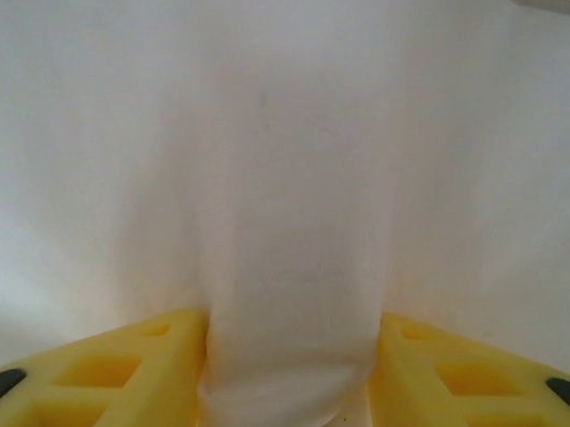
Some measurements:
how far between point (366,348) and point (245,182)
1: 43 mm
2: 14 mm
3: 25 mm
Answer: 1
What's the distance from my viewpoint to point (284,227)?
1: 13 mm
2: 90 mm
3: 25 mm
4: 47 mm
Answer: 2
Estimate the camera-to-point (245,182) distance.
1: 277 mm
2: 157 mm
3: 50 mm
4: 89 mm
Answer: 4
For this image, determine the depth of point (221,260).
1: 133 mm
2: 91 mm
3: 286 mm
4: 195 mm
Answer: 2
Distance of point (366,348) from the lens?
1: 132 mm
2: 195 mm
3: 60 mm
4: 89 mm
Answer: 4
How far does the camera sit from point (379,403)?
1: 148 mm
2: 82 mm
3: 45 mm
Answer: 2
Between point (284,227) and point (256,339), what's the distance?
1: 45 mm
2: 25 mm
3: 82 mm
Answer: 2
